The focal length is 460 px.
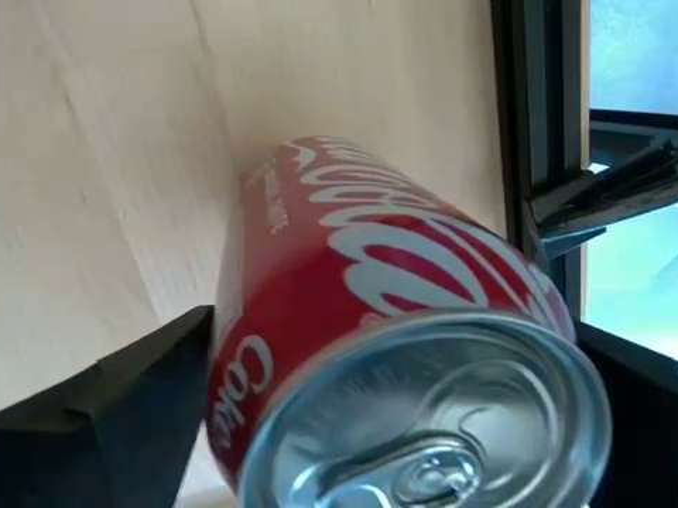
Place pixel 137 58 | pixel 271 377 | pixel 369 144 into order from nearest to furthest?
pixel 271 377 < pixel 137 58 < pixel 369 144

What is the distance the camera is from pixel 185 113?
0.511 feet

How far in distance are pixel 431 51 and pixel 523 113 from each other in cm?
4.0

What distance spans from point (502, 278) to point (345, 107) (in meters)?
0.11

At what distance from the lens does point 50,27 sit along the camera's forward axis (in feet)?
0.46

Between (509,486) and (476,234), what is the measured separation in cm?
4.1

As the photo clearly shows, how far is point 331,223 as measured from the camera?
0.249ft

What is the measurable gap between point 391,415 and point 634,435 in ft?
0.13

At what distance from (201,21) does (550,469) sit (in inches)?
6.04

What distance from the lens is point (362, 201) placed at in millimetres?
82

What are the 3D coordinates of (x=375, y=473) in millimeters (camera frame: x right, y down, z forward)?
(5, 32, 68)

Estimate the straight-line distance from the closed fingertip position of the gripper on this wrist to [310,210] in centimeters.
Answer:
3.9

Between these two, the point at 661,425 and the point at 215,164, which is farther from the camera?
the point at 215,164

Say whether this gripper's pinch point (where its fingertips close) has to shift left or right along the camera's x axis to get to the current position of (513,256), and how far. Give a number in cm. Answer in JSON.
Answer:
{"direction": "right", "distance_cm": 2.3}

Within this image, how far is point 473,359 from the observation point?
6.5 cm

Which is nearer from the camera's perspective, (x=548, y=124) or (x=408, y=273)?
(x=408, y=273)

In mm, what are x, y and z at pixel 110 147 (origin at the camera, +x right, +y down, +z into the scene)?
(-79, -37, 155)

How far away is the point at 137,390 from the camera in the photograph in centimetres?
6.9

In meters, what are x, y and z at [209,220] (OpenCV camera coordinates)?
(-0.049, -0.012, 0.171)

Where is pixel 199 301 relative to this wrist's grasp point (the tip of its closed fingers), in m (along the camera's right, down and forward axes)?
(-0.061, 0.001, 0.072)

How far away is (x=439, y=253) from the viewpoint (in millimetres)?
68

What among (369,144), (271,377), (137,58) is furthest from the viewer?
(369,144)

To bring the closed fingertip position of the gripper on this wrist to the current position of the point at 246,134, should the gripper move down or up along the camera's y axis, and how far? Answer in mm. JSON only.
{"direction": "up", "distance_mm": 61}

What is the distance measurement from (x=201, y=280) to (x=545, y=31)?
0.494 feet

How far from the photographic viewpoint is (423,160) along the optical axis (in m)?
0.18

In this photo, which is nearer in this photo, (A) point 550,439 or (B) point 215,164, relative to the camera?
(A) point 550,439

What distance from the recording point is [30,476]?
4.7cm
